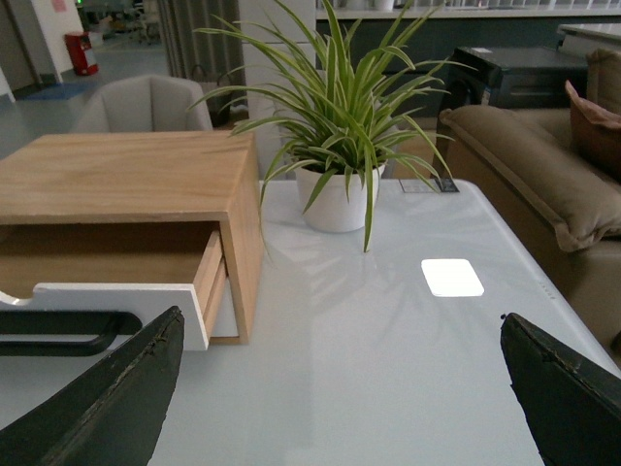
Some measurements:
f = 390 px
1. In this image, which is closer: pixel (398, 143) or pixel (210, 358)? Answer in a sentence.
From the camera's viewpoint, the closer of pixel (398, 143) and pixel (210, 358) is pixel (210, 358).
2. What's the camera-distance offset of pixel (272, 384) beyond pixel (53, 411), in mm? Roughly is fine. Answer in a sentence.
The depth of pixel (272, 384) exceeds that of pixel (53, 411) by 406 mm.
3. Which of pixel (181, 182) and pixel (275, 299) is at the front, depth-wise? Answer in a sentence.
Comparing pixel (181, 182) and pixel (275, 299), the smaller distance from the camera belongs to pixel (181, 182).
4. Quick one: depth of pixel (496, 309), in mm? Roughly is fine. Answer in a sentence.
Pixel (496, 309) lies at roughly 581 mm from the camera.
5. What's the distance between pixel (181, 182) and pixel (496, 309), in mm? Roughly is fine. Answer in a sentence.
The real-world distance between pixel (181, 182) and pixel (496, 309) is approximately 483 mm.
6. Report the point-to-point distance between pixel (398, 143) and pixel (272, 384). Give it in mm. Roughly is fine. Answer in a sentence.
Measured point to point, pixel (398, 143) and pixel (272, 384) are 468 mm apart.
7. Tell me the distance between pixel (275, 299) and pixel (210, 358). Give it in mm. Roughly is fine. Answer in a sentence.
Pixel (275, 299) and pixel (210, 358) are 138 mm apart.
